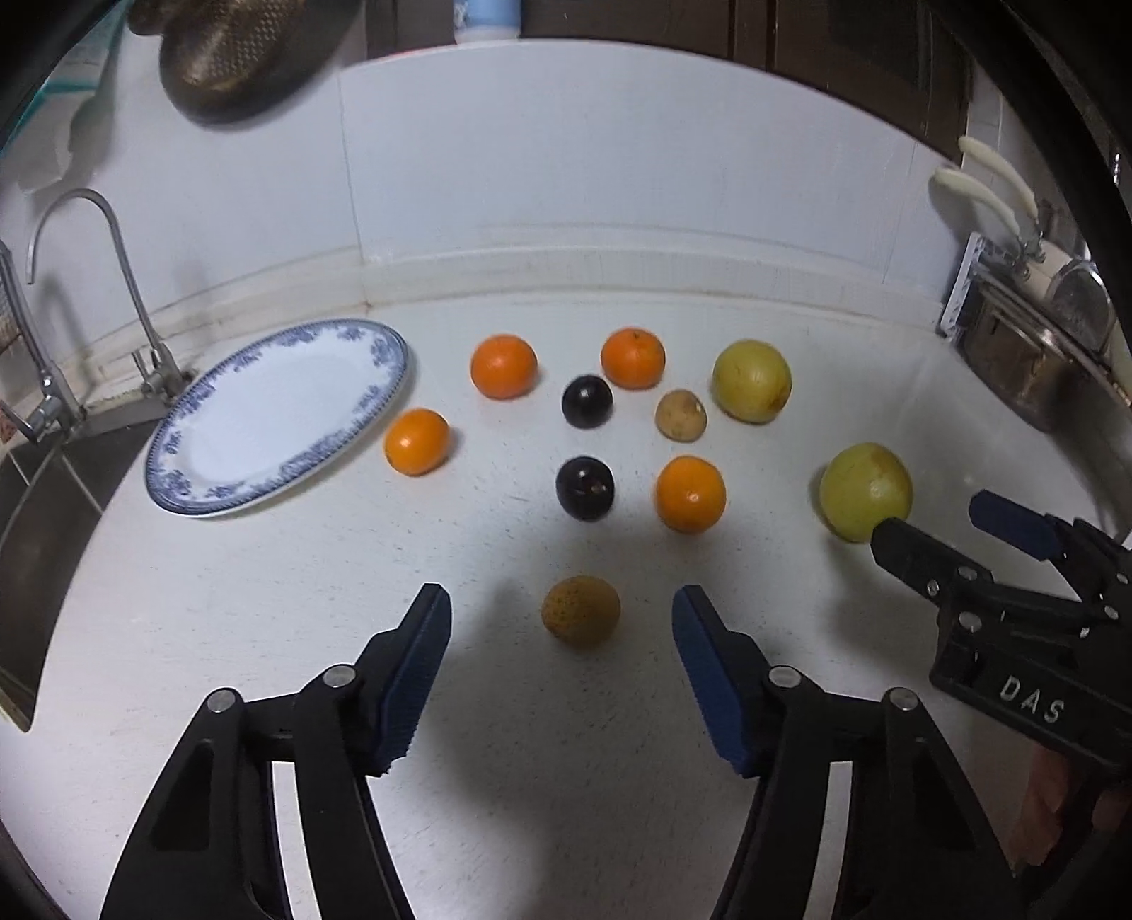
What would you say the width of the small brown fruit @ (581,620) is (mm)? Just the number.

28

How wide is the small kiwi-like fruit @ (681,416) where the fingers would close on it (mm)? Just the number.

28

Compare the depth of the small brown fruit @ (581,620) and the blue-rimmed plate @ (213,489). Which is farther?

blue-rimmed plate

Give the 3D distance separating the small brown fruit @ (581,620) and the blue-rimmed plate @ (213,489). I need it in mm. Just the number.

222

